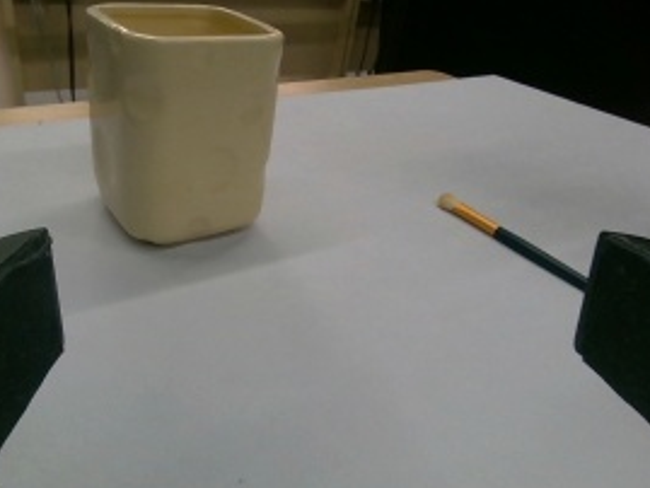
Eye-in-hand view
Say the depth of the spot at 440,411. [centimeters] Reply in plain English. The range from the camera to the spot at 440,411 is 21.9 cm.
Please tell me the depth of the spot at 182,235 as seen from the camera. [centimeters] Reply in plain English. The camera is separated from the spot at 182,235 by 27.7 cm.
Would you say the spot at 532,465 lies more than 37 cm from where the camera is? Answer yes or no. No.
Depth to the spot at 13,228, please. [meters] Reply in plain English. The range from the camera to the spot at 13,228 is 0.273 m.
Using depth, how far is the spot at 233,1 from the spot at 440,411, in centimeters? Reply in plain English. Measured point to point, the spot at 233,1 and the spot at 440,411 are 170.6 cm apart.
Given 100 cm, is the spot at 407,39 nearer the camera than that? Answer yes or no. No.
